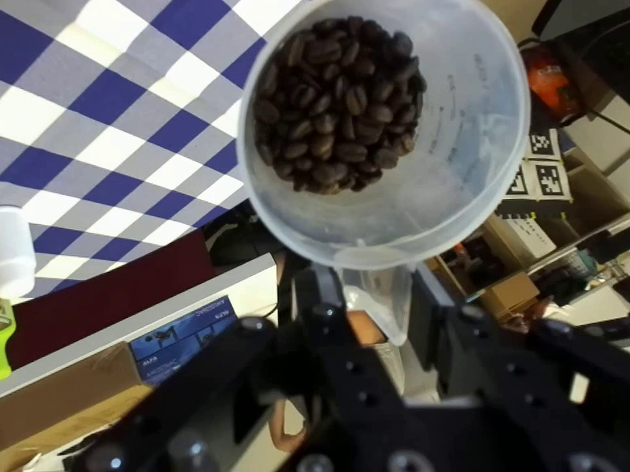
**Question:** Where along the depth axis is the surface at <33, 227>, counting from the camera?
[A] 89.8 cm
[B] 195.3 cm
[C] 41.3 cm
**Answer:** C

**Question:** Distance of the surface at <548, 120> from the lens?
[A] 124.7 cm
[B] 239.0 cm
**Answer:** B

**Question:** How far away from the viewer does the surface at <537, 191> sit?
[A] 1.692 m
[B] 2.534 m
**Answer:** B

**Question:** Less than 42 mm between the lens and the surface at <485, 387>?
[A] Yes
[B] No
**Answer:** B

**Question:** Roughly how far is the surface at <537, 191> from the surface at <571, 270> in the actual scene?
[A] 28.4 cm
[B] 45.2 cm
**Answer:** B

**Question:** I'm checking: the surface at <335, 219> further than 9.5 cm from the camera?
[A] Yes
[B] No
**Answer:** A

